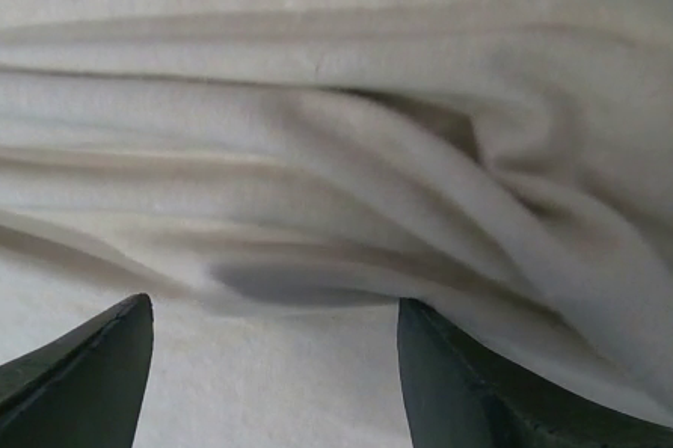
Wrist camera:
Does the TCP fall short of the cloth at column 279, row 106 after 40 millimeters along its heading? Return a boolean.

False

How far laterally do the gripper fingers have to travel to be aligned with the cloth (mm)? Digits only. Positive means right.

2

